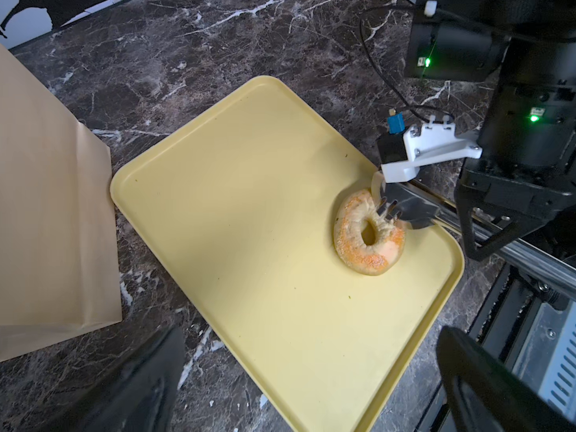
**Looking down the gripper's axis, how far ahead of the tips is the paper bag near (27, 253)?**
92 millimetres

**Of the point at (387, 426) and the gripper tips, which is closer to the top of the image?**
The gripper tips

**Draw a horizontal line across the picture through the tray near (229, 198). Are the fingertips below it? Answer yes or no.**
Yes

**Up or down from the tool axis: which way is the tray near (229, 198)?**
Down

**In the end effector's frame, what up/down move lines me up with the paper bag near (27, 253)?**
Down 39 millimetres

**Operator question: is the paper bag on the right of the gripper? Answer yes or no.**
No

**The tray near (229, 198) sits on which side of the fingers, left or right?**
Left

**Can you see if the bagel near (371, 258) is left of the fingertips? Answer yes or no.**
No

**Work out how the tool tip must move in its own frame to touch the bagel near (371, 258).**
Right 72 millimetres, down 120 millimetres and forward 181 millimetres

